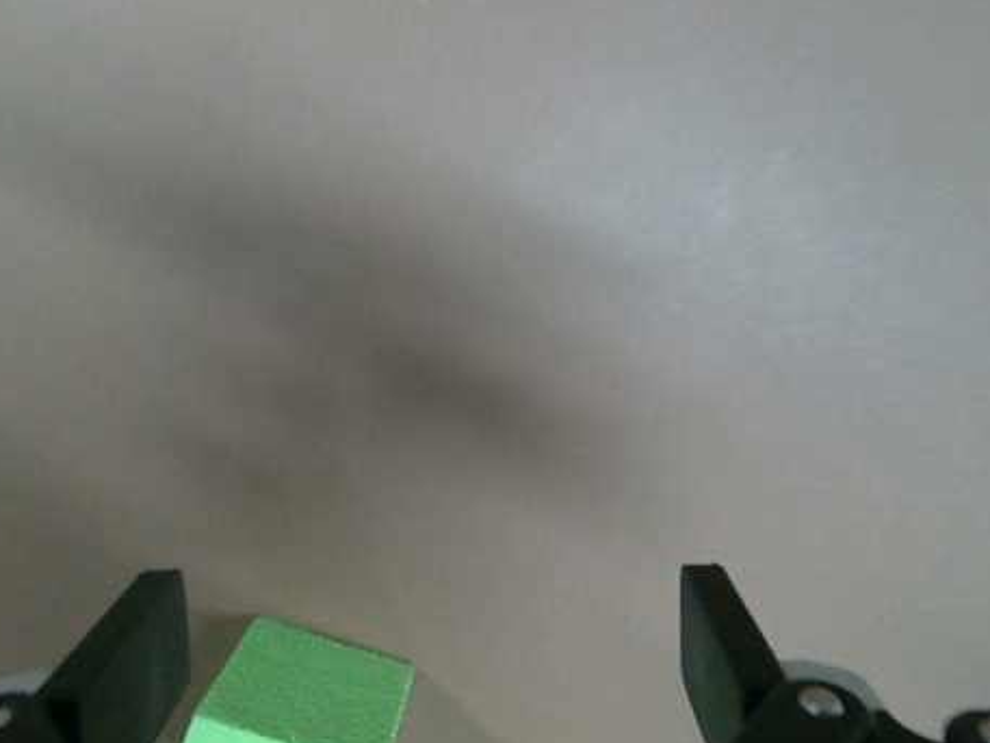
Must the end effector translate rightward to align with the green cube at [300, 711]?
no
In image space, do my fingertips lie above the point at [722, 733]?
Yes.
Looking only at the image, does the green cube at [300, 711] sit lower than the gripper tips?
Yes.
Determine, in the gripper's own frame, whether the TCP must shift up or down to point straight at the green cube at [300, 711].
Shift down.
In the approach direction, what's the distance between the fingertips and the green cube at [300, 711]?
81 millimeters in the pointing direction.
